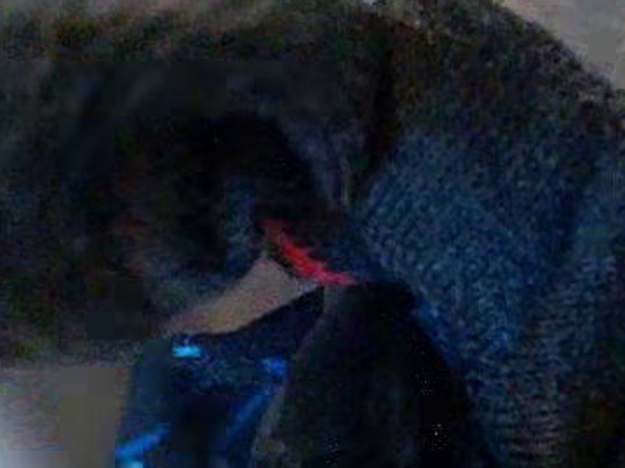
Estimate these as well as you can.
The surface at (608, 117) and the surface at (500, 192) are 0.010 meters apart.
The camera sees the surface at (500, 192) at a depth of 0.054 meters.
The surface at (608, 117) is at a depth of 0.053 meters.
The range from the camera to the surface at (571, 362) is 0.053 meters.
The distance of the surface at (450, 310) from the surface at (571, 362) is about 0.010 meters.
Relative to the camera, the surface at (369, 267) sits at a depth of 0.060 meters.
